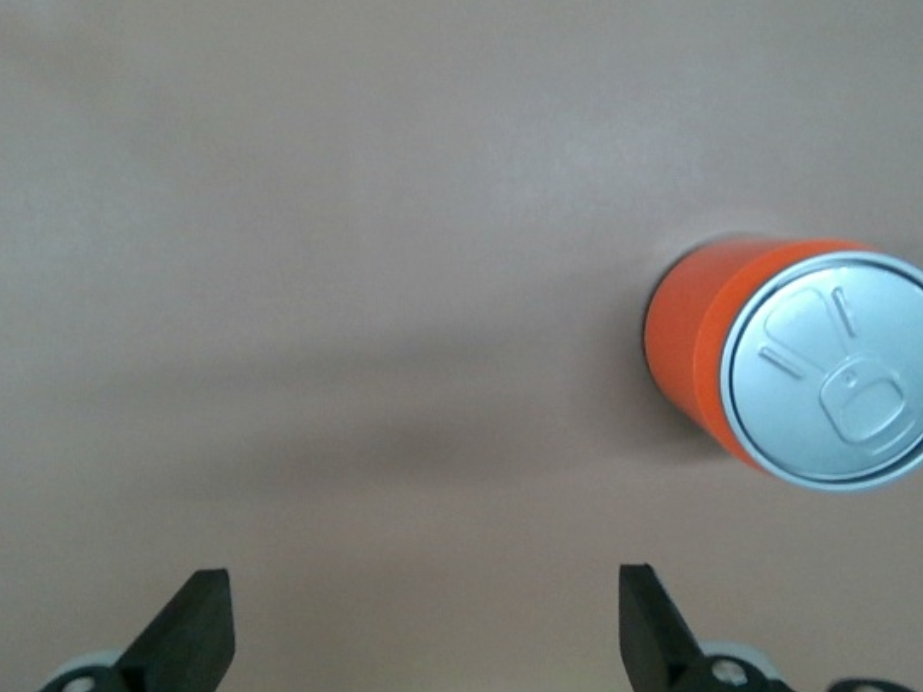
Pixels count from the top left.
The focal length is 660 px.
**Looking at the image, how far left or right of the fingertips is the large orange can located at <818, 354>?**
0.247 metres to the right.

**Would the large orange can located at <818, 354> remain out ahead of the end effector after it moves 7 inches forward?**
Yep.

